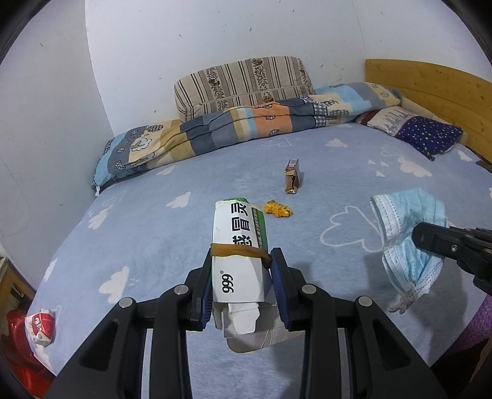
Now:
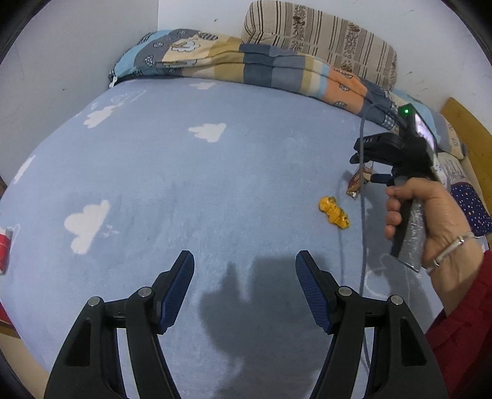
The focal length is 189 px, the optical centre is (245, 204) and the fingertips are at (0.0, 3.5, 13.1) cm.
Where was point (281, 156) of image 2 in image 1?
[232, 194]
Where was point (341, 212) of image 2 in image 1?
[279, 205]
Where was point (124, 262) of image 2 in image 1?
[147, 293]
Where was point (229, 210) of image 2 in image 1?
[204, 239]
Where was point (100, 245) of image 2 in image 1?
[129, 292]
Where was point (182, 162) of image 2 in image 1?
[167, 226]
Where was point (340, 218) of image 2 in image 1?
[281, 210]
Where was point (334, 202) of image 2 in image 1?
[273, 203]
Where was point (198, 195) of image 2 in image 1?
[182, 239]
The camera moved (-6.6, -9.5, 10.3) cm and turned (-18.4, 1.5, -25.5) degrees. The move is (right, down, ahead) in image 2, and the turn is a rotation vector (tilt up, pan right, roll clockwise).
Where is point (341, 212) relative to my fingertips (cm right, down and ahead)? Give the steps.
Same point in image 1: (279, 205)
Lens distortion: too large to triangulate
Estimated depth ~ 25.8 cm
Right of the camera ~ 14.5 cm
Down from the camera ~ 1.2 cm
From the fingertips = (right, down, depth) - fingertips = (14.5, 1.2, 25.8) - (0.0, 3.5, 13.1) = (14.5, -2.3, 12.7) cm
Between the fingers? no
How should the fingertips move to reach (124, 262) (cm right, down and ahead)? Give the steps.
Same point in image 1: (147, 293)
Lens distortion: significant, but it mostly cancels in the depth
Without the rotation = (147, 293) rotated by (18.4, -1.5, 25.5) degrees = (132, 181)
Parallax in y = 181 - 262 = -81 px
Pixels from centre = 181 - 204 = -23 px
Depth = (focal length * move down - pixels from centre * move ahead) / parallax = (189 * (-9.5) - (-23) * 10.3) / (-81) = (-1795.5 - (-236.9)) / (-81) = -1558.6 / (-81) = 19.2 cm
Right of the camera ~ -15.0 cm
Down from the camera ~ 7.3 cm
From the fingertips = (right, down, depth) - fingertips = (-15.0, 7.3, 19.2) - (0.0, 3.5, 13.1) = (-15.0, 3.8, 6.1) cm
Between the fingers? no
